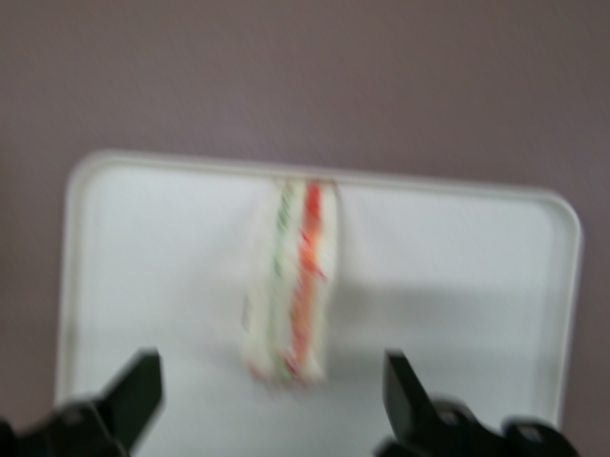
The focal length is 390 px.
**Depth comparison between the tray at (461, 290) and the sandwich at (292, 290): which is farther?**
tray

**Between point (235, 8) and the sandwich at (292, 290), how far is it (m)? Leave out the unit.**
0.214

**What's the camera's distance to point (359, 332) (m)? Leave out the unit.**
0.293

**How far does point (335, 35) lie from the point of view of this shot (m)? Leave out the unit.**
0.289

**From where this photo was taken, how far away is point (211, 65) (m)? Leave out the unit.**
0.289

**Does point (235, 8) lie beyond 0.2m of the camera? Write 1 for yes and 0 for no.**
1

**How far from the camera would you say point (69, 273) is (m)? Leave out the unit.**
0.286

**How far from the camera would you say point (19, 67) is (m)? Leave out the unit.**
0.288

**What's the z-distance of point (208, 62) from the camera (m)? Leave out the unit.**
0.289

